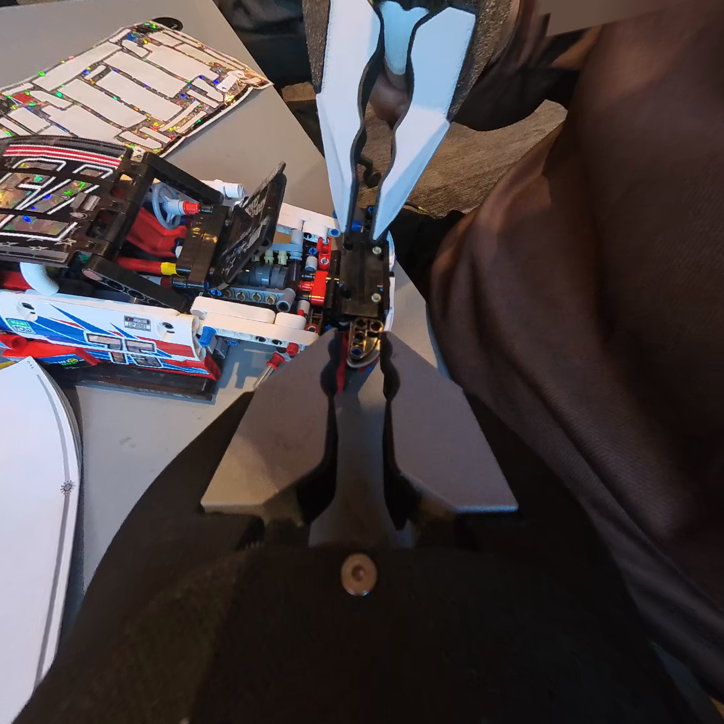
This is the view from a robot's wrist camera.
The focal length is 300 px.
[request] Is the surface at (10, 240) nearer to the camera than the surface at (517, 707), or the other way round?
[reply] surface at (517, 707)
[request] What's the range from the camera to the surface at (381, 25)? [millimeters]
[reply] 139
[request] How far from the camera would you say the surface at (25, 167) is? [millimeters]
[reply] 141
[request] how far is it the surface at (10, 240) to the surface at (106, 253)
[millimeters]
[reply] 35
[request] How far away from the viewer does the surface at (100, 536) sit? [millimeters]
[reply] 147
